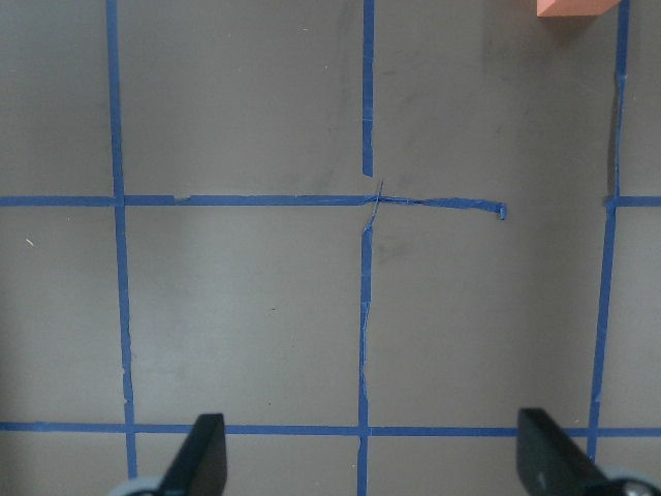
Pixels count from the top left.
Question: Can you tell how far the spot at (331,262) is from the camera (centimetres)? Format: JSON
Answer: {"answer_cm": 47.2}

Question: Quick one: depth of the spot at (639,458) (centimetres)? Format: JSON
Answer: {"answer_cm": 49.2}

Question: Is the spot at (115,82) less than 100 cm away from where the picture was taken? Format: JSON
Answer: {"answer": true}

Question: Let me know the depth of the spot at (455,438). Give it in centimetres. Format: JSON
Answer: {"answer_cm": 49.3}

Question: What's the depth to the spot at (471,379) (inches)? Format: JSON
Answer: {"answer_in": 19.1}

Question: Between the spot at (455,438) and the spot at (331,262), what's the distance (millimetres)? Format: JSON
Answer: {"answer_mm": 223}

